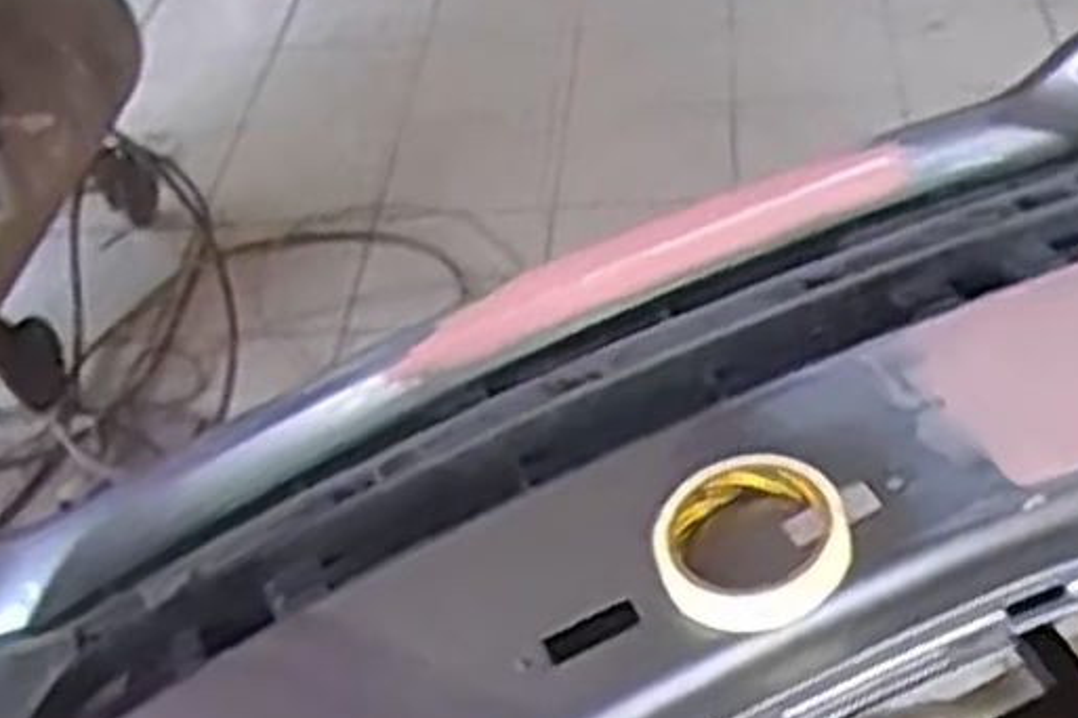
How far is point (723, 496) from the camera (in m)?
0.776
